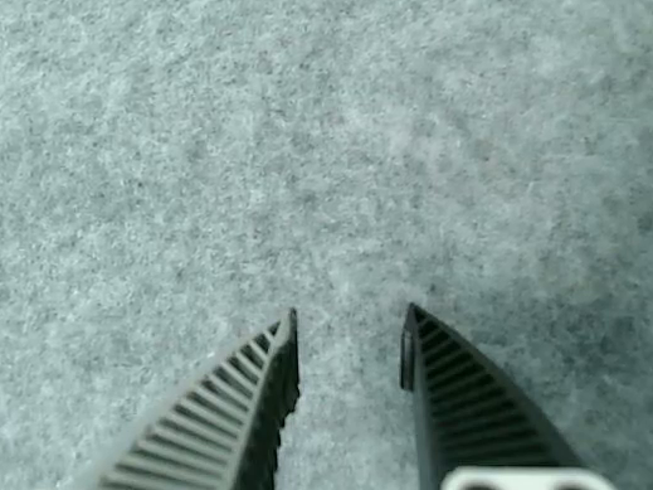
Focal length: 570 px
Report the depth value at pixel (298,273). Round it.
16 centimetres
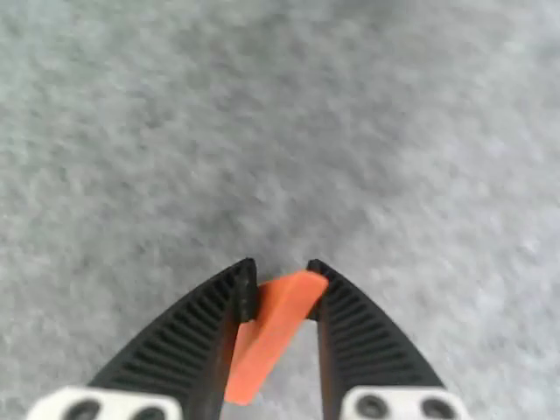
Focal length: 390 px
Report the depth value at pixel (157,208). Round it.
13 centimetres
